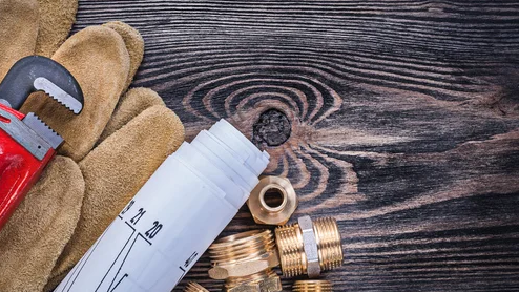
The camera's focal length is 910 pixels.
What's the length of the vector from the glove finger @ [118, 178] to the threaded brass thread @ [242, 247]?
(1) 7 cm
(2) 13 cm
1
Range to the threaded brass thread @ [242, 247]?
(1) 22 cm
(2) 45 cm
2
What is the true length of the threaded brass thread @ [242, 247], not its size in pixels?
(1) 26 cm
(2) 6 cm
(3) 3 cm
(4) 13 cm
3
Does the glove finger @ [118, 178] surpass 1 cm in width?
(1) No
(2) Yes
2
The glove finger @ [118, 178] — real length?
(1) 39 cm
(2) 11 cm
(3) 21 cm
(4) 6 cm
2
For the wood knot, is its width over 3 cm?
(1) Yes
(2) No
2
